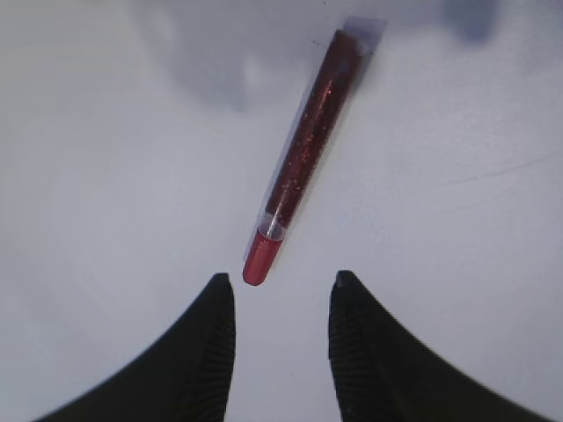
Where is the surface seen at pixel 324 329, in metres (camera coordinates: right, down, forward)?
(0.023, 0.077, 0.246)

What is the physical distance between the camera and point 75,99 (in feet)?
0.694

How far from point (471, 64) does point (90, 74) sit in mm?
165

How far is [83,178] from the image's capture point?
23.5 cm

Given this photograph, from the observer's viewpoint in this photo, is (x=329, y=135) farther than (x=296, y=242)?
No

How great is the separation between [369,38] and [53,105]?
0.513ft

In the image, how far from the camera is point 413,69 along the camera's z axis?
0.167m

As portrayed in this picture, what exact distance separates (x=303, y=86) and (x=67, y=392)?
326mm

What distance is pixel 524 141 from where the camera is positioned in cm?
17.0

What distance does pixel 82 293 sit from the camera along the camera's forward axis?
284mm

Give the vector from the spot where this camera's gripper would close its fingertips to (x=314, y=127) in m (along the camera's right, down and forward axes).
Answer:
(0.014, -0.052, 0.054)

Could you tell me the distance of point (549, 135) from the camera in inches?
6.55

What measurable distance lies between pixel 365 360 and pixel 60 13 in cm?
19.4

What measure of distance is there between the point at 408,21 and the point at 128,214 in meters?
0.171

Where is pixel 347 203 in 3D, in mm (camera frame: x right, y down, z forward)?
(30, 4, 202)

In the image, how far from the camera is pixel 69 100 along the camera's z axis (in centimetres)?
21.3

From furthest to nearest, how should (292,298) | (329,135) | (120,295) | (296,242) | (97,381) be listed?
(97,381)
(120,295)
(292,298)
(296,242)
(329,135)

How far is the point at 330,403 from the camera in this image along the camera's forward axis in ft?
0.911

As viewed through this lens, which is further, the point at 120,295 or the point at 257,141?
the point at 120,295

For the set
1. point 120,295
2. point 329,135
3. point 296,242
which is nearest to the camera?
point 329,135

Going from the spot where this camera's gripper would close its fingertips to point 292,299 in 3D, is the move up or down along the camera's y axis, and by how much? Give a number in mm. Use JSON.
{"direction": "down", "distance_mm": 33}

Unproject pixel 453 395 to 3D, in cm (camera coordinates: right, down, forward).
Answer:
(2.5, 3.0, 6.5)

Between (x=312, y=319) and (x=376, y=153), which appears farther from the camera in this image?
(x=312, y=319)

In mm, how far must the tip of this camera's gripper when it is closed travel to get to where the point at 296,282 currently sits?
115

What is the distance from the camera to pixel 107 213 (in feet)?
0.796

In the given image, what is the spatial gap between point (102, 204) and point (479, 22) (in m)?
0.202

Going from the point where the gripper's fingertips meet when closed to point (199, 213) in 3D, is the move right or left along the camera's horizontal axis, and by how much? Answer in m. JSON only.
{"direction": "left", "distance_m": 0.043}
